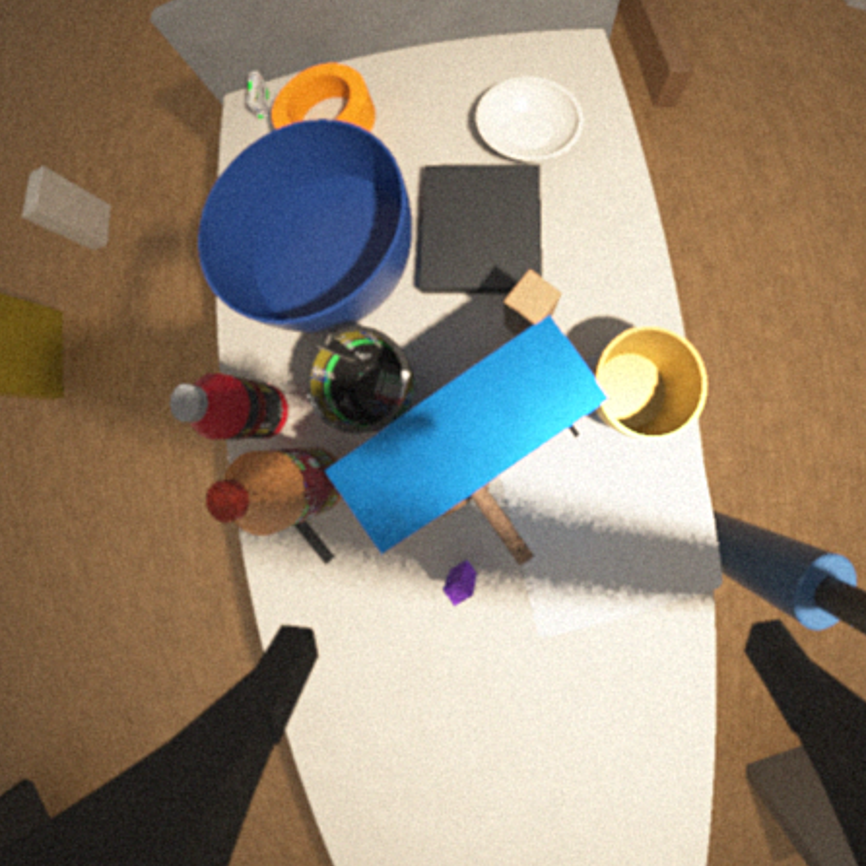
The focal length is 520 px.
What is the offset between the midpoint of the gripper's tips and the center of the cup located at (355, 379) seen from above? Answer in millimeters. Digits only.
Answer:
162
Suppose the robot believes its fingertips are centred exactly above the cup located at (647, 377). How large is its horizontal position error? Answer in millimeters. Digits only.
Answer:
152
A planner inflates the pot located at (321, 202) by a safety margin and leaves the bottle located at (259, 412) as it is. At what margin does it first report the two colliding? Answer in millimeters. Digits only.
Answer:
53
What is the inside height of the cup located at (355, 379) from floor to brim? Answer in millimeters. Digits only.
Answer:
93
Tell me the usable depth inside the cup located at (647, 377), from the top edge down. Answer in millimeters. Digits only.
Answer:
82
